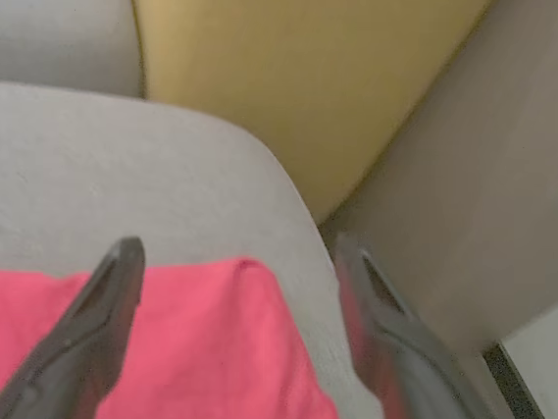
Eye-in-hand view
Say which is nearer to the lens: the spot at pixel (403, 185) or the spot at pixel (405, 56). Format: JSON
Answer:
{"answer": "spot at pixel (405, 56)"}
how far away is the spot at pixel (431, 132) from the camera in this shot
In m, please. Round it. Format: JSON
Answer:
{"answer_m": 0.59}
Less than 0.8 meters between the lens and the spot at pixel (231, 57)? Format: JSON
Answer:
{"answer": true}
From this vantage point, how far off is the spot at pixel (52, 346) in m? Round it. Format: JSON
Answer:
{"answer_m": 0.07}
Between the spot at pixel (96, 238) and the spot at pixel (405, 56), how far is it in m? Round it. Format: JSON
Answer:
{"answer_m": 0.37}
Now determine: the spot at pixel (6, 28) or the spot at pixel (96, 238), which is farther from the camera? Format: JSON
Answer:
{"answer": "spot at pixel (6, 28)"}
